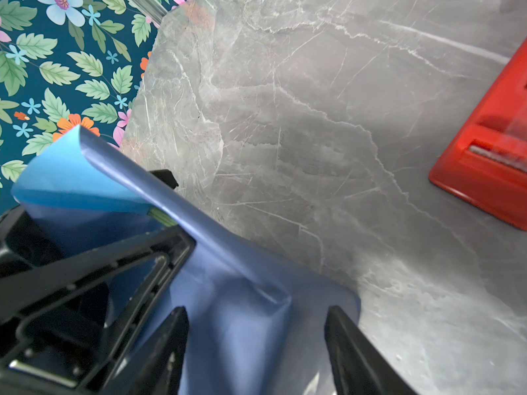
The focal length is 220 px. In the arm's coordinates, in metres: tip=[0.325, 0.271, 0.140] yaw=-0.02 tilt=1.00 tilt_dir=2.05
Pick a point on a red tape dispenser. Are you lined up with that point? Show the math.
Red tape dispenser: pixel (495, 168)
Going straight down, the gripper lands at: (341, 298)
Offset right in the image ~ 0.101 m
Offset up in the image ~ 0.061 m
Image right, in the arm's axes = (cos(yaw), sin(yaw)) = (cos(-0.02), sin(-0.02)) = (1.000, -0.020)
Image up, in the arm's axes = (-sin(yaw), cos(yaw)) = (0.020, 1.000)
Move = offset right * image right + offset up * image up = 0.101 * (1.000, -0.020) + 0.061 * (0.020, 1.000) = (0.102, 0.059) m
New position = tip + move = (0.325, 0.271) + (0.102, 0.059) = (0.427, 0.330) m
Length of the move = sqrt(0.102**2 + 0.059**2) = 0.118 m
Lined up (within 0.02 m)? 0.118 >= 0.02, so no
